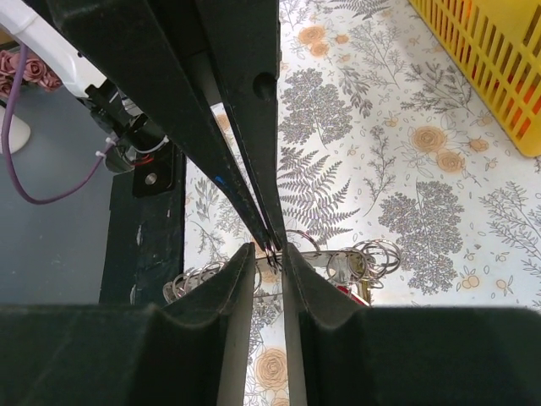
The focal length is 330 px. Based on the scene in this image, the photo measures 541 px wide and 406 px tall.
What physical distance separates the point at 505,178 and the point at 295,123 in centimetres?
27.0

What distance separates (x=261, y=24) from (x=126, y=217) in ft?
1.514

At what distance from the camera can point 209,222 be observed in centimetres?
45.0

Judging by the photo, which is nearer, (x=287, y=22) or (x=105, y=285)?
(x=105, y=285)

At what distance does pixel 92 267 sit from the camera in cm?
47.5

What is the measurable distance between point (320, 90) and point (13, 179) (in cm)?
42.1

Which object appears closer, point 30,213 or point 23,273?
point 23,273

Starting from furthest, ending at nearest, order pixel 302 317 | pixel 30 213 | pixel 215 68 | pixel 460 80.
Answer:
pixel 30 213 → pixel 460 80 → pixel 215 68 → pixel 302 317

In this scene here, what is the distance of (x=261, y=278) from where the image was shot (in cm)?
39.5

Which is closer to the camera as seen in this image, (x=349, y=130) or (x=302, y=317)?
(x=302, y=317)

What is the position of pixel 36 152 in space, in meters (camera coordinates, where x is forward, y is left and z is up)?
(0.636, 0.453, 0.105)

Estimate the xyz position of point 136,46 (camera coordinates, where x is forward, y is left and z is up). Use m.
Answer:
(0.086, 0.035, 0.042)

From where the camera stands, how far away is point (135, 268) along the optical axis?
1.483ft

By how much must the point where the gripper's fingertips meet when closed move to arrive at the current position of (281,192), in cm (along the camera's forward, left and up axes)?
(29.0, -1.6, 3.8)

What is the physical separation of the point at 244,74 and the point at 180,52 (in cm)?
2.0

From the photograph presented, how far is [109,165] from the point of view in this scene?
1.826 ft

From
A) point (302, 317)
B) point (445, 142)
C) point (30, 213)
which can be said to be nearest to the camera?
point (302, 317)

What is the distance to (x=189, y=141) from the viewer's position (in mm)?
115

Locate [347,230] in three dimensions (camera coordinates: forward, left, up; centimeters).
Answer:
(39.1, -9.1, -2.8)

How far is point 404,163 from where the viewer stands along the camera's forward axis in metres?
0.407

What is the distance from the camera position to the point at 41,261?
1.669 feet

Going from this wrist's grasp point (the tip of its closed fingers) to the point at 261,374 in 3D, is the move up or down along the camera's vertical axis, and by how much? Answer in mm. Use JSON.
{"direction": "down", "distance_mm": 158}

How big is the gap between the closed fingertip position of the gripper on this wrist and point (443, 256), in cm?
27.3

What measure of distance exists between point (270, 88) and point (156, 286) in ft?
1.252

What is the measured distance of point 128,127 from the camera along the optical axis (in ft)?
1.514

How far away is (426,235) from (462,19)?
0.826 ft

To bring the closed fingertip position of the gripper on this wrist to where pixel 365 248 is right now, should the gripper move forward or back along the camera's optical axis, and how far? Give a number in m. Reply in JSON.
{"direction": "forward", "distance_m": 0.227}
